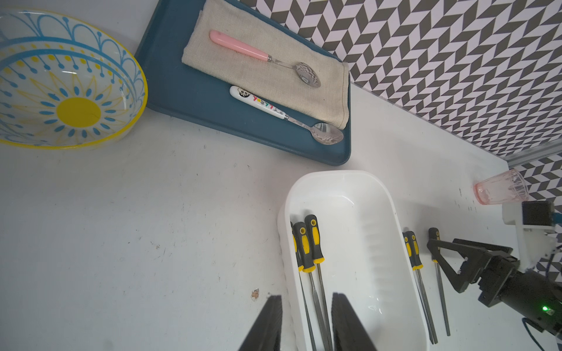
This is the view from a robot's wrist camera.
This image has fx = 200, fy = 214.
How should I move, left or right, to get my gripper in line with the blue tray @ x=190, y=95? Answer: left
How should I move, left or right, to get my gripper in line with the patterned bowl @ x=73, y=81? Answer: left
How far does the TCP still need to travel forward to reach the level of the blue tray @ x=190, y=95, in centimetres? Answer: 23.8 cm
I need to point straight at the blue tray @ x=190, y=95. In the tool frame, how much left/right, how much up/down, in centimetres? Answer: left by 14.4 cm and up by 6.8 cm
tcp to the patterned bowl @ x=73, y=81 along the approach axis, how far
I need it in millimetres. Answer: 183 mm
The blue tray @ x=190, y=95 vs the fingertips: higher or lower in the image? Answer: higher
